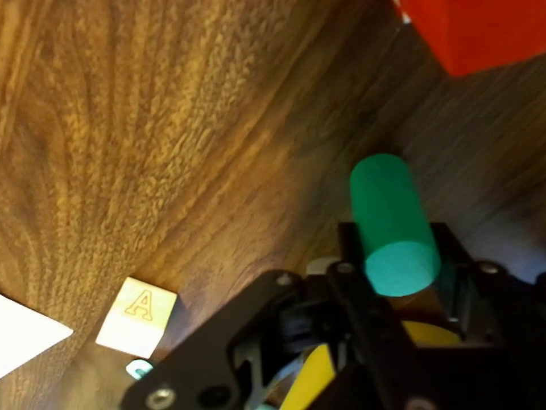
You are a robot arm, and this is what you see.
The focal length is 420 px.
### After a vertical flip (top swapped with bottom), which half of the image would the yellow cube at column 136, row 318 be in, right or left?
Left.

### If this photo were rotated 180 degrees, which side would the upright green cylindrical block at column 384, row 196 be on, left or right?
Left.

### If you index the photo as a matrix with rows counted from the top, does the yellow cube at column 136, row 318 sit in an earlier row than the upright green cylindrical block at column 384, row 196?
No.

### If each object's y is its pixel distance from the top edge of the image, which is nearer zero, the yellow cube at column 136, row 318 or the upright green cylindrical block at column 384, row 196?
The upright green cylindrical block.

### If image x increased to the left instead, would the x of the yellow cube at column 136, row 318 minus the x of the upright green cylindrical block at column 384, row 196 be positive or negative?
Positive.

